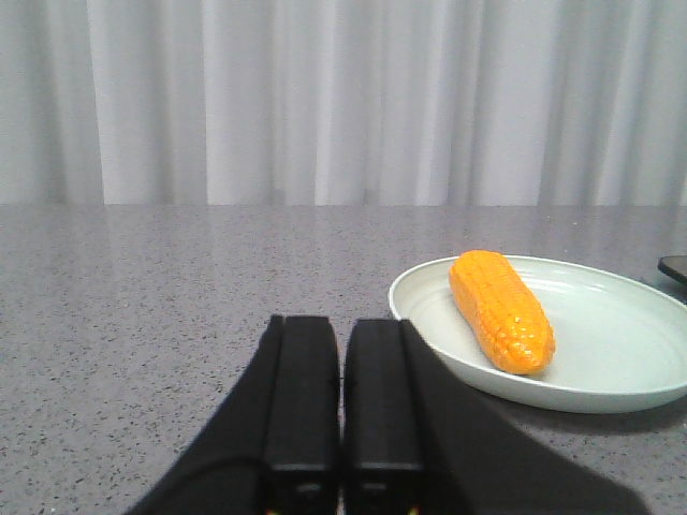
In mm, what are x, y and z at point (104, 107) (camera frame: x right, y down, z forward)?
(-294, -154, 651)

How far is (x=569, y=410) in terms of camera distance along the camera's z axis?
267 millimetres

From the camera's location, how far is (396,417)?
8.3 centimetres

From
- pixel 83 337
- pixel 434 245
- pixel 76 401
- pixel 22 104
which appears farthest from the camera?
pixel 22 104

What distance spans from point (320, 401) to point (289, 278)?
0.39 metres

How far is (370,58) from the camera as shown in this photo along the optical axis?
70.3cm

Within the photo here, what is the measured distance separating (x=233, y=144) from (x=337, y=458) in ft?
2.13

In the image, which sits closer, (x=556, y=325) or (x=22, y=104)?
(x=556, y=325)

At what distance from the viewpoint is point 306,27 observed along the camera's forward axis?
663 mm

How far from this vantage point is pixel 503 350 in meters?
0.30

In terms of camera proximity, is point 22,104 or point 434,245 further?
point 22,104

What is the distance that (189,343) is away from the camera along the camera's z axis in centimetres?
34.7

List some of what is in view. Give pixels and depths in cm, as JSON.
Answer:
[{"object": "corn", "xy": [501, 309], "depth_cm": 32.1}]

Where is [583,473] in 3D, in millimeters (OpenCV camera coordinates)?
(28, 28, 63)

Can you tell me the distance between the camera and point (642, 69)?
0.71m

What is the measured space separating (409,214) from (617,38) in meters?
0.36

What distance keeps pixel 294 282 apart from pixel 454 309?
0.14m

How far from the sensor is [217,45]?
2.119 feet
